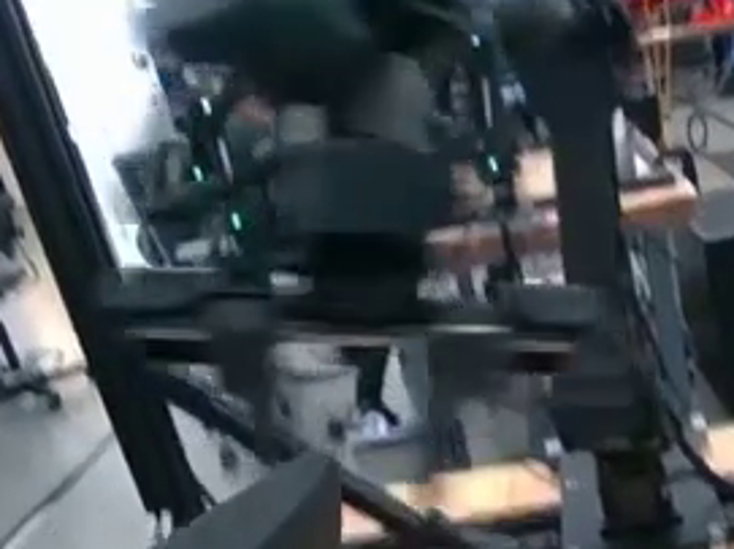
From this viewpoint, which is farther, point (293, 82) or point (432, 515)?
point (432, 515)

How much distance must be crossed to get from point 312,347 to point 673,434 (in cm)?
42.3

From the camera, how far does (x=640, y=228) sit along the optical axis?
5.880ft

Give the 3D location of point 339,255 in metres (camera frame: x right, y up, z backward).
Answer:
(-0.009, 0.007, -0.342)

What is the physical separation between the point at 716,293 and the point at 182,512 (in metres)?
1.982

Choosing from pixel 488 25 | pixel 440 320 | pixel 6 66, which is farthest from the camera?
pixel 6 66

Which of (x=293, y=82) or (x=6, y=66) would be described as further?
(x=6, y=66)

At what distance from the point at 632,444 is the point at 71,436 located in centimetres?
348.0

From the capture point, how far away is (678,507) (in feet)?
2.110

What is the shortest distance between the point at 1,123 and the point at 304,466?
0.609 metres

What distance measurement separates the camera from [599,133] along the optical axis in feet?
1.880

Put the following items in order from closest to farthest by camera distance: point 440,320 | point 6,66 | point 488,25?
point 440,320 < point 488,25 < point 6,66

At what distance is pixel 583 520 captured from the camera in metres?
0.665

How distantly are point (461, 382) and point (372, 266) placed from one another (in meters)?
0.057

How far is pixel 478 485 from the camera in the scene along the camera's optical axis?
80.5cm

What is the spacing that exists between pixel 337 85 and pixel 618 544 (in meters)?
0.440

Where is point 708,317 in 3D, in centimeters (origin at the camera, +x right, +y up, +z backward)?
(99.7, -12.4, -242.4)

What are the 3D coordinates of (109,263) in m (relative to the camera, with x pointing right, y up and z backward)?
(-0.182, 0.006, -0.664)

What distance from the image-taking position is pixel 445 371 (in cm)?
33.9

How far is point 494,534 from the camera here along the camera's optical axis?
2.315 ft

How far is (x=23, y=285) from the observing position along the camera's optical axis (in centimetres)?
419.3

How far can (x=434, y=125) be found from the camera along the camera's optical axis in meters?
0.355
